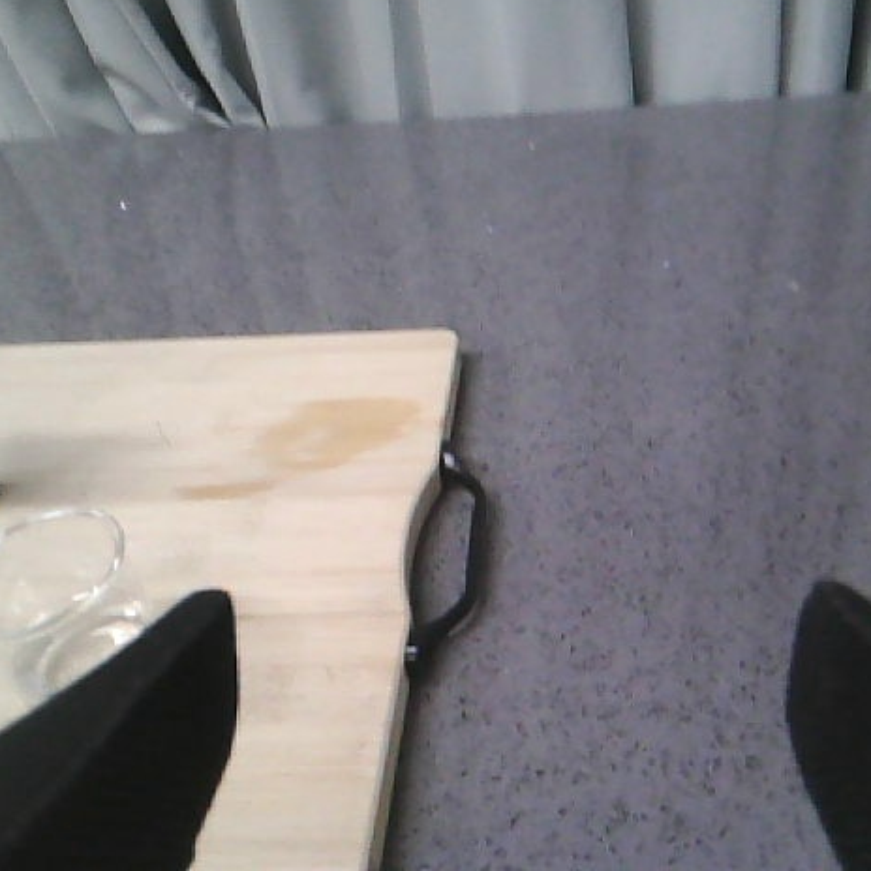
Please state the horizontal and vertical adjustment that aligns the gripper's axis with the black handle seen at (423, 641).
left: 3.5 centimetres, then down: 11.8 centimetres

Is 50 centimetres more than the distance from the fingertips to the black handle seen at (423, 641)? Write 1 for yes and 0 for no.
1

